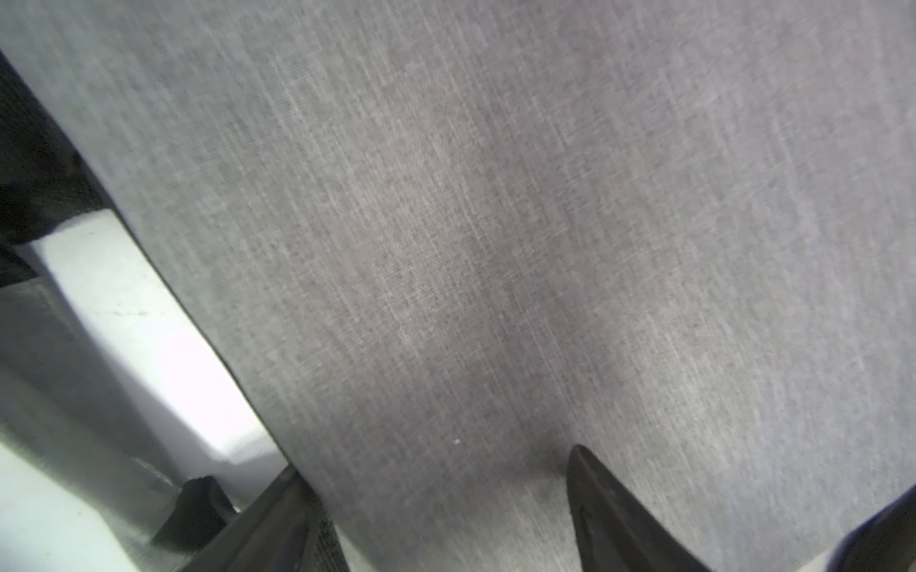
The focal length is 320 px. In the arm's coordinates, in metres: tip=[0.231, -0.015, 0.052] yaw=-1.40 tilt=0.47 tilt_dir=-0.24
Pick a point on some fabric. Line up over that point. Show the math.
Fabric: pixel (504, 231)
Going straight down, the gripper lands at: (453, 463)
Error right in the picture ≈ 0.013 m
Error up in the picture ≈ 0.064 m
Picture right, in the arm's axes = (cos(yaw), sin(yaw)) = (cos(-1.40), sin(-1.40)) = (0.170, -0.985)
Picture up, in the arm's axes = (-sin(yaw), cos(yaw)) = (0.985, 0.170)
Move = error right × picture right + error up × picture up = 0.013 × (0.170, -0.985) + 0.064 × (0.985, 0.170) = (0.065, -0.002) m
Target = tip + move = (0.231, -0.015) + (0.065, -0.002) = (0.296, -0.017) m
Distance to move = √(0.065² + (-0.002)²) = 0.065 m
Lined up to begin with (within 0.02 m)? 0.065 ≥ 0.02, so no
